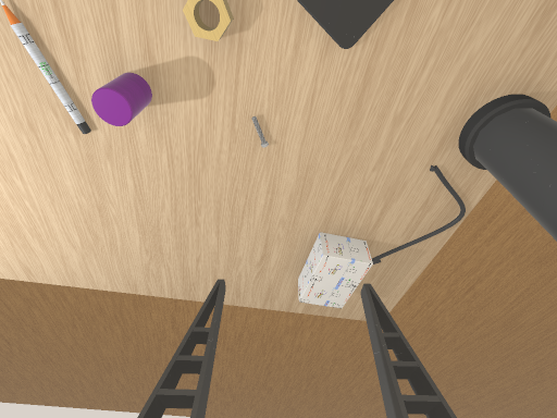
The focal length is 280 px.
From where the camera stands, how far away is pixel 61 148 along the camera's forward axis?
1.238 feet

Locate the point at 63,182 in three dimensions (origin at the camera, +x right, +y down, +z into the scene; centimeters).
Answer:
(-31.2, -3.9, 41.2)

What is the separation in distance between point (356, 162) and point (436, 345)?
260.7 centimetres

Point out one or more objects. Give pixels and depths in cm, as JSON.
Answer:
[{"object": "bolt", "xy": [259, 132], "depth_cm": 34.9}, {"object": "nut", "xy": [199, 24], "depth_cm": 27.3}, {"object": "pen", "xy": [46, 70], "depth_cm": 30.6}, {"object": "box", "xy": [333, 270], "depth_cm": 44.8}, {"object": "cylinder", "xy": [122, 99], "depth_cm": 27.8}]

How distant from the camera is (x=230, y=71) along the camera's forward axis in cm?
31.2

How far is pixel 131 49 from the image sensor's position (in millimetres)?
301

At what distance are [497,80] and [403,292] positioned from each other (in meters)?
0.400

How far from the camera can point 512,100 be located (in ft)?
1.019

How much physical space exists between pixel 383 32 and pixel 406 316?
7.209 ft

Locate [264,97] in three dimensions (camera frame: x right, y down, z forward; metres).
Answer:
(-0.016, -0.130, 0.329)

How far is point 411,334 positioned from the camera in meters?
2.249

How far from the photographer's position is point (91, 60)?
1.011ft

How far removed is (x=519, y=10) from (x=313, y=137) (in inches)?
9.03

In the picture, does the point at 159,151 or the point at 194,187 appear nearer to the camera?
the point at 159,151

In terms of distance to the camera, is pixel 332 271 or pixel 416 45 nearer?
pixel 416 45

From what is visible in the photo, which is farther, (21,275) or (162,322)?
(162,322)

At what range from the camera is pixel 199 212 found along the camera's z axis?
444 millimetres

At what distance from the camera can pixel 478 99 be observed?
326 mm
